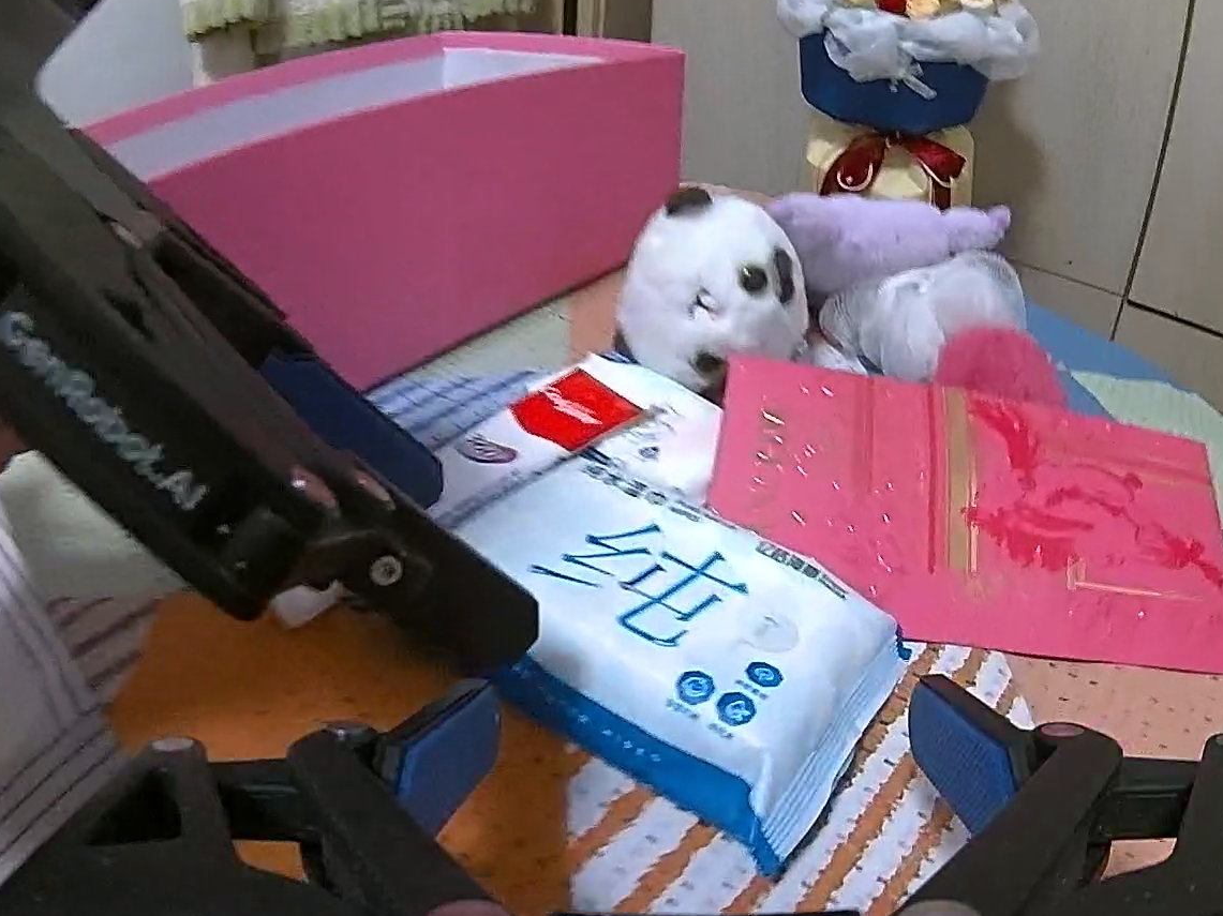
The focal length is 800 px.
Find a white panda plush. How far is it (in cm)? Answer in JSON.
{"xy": [711, 287], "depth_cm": 26.2}
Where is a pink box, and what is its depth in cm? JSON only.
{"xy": [407, 195], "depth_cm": 27.2}
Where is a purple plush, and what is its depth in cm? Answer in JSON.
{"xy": [848, 239], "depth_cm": 30.7}
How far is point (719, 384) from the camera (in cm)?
27.7
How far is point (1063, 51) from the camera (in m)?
0.775
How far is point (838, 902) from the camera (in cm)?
15.5
